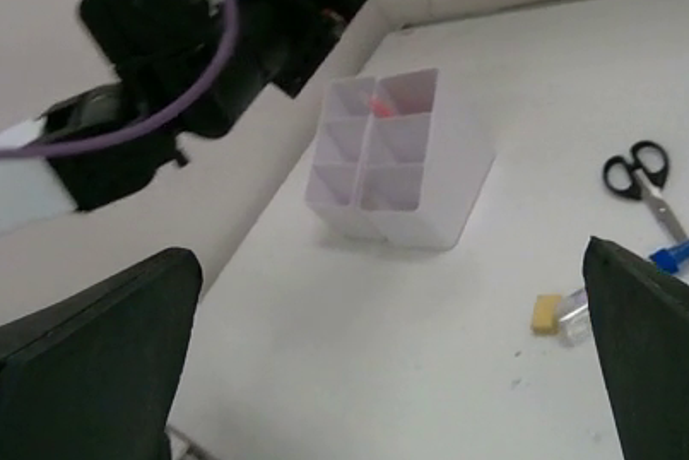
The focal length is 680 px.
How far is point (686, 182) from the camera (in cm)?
61.1
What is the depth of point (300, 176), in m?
1.022
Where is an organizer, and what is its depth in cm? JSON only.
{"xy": [404, 153], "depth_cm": 78.4}
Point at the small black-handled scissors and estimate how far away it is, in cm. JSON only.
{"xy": [636, 178], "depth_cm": 63.8}
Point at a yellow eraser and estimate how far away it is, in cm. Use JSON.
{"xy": [544, 320], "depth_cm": 58.9}
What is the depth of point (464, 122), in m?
0.744
